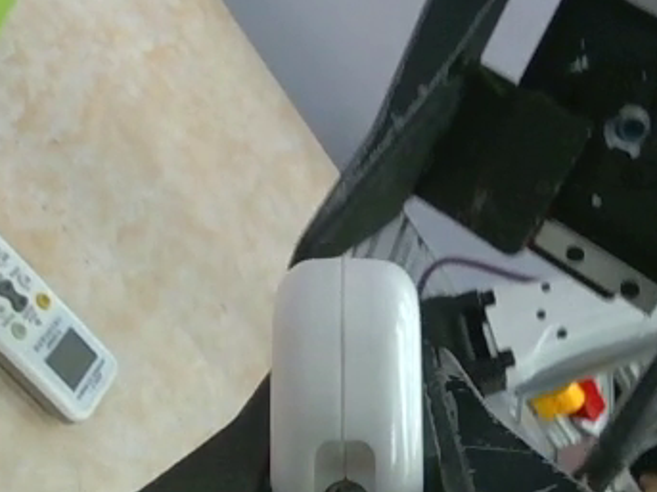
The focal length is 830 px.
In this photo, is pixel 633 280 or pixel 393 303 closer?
pixel 393 303

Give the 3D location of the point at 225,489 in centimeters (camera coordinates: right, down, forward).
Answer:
(-1.1, 2.6, 8.8)

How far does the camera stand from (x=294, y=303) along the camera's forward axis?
0.093 metres

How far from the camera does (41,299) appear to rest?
0.442 metres

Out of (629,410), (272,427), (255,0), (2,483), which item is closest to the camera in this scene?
(272,427)

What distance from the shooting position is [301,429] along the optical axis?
0.088 m

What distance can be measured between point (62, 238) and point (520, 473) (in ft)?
1.481

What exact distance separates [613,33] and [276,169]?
530 mm

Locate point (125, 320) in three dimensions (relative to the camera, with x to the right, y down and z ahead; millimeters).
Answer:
(-126, 47, 520)

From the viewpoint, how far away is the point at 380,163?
216 millimetres

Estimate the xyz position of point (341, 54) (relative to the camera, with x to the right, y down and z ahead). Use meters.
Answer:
(0.015, -0.195, 0.851)

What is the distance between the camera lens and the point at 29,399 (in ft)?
1.445

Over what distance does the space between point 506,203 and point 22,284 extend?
0.924 feet

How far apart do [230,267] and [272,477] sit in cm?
54.6

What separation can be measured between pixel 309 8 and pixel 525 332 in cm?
42.7

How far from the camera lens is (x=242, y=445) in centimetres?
10.1

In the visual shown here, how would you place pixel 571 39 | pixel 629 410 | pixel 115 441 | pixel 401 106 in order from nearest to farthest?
pixel 629 410 < pixel 401 106 < pixel 571 39 < pixel 115 441

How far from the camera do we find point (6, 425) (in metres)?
0.424

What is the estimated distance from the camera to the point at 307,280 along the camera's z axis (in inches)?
3.69

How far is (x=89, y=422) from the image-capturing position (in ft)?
1.531

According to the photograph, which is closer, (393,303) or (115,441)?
(393,303)

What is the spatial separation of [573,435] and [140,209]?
716mm

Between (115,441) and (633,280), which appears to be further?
(115,441)
